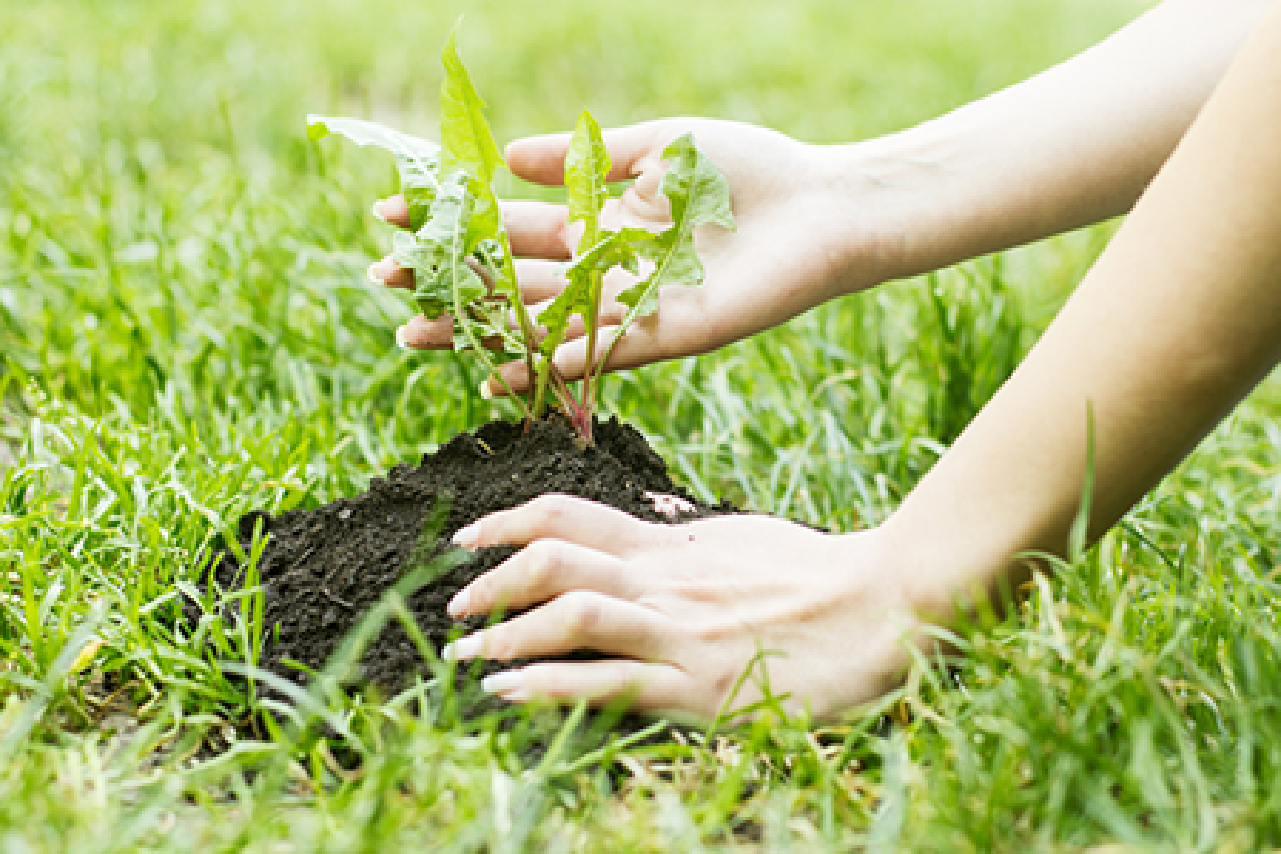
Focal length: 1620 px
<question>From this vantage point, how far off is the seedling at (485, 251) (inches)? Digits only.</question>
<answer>21.9</answer>
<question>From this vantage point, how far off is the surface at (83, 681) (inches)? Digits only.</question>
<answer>19.5</answer>
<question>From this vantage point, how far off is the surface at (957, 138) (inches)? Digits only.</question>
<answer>23.8</answer>
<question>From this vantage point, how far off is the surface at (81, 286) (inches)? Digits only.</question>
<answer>30.2</answer>
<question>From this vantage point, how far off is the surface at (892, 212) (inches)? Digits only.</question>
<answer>23.6</answer>
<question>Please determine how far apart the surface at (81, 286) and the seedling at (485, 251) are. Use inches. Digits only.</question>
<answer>11.8</answer>
